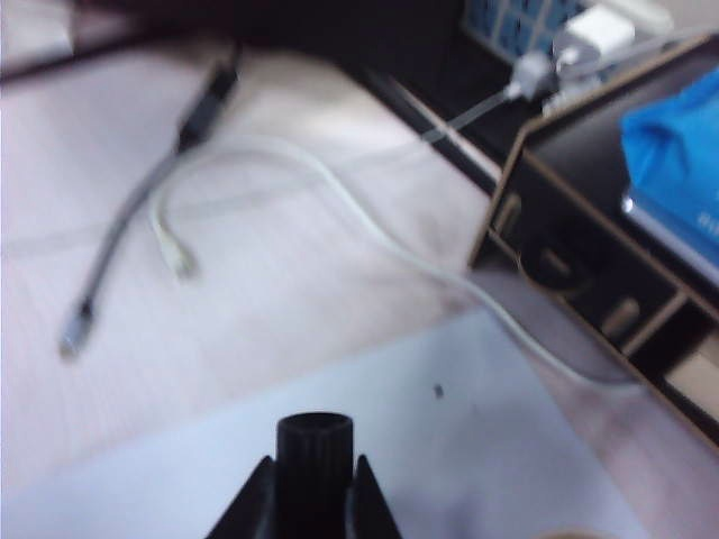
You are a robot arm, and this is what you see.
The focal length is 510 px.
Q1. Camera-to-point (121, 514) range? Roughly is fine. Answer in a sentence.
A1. The camera is 0.26 metres from point (121, 514).

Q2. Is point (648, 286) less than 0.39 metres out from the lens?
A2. yes

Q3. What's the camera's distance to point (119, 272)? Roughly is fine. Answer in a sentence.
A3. The depth is 0.34 metres.

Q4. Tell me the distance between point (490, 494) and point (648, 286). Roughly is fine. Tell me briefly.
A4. ~0.13 metres

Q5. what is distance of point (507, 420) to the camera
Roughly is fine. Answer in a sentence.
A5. It's about 0.30 metres away.

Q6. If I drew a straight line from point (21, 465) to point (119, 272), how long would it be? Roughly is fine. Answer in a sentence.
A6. I get 0.12 metres.

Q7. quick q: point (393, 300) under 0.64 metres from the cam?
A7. yes

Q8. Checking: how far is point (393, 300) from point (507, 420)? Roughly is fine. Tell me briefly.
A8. Looks like 0.10 metres.

